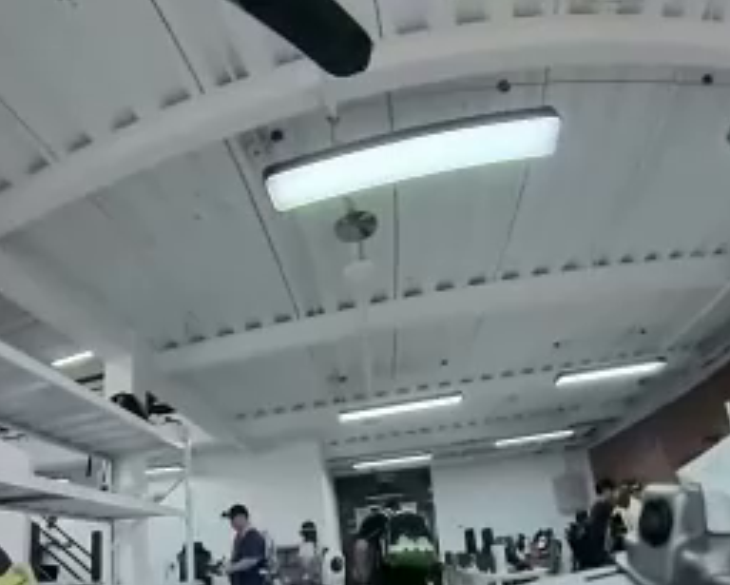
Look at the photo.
* **farther from viewpoint pixel (215, 318) vs pixel (138, 78):** Pixel (215, 318).
* **dist pixel (474, 226) to pixel (258, 69):** 163 centimeters.
* **farther of pixel (511, 261) and pixel (52, 229):** Pixel (511, 261).
* **camera range to pixel (258, 69):** 178 centimeters.
